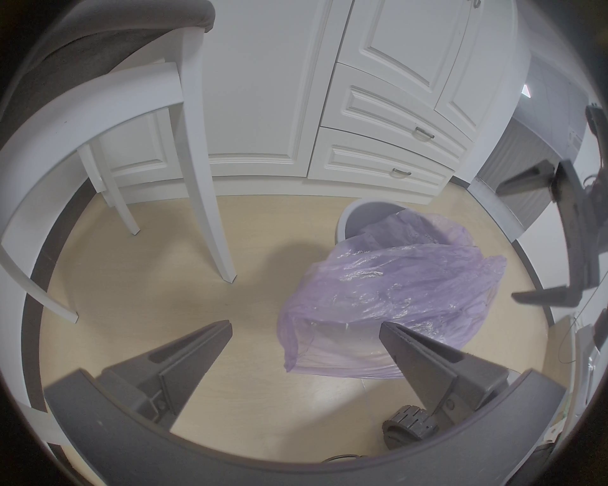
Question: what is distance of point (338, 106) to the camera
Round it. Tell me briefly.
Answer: 36 centimeters, roughly.

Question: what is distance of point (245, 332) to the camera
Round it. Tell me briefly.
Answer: 30 centimeters, roughly.

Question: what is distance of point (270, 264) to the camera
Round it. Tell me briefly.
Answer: 41 centimeters, roughly.

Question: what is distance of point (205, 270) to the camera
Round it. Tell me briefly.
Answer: 36 centimeters, roughly.

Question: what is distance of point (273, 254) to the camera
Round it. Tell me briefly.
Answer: 43 centimeters, roughly.

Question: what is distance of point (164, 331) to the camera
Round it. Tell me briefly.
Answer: 25 centimeters, roughly.

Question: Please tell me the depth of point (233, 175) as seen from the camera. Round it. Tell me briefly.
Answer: That's 48 centimeters.

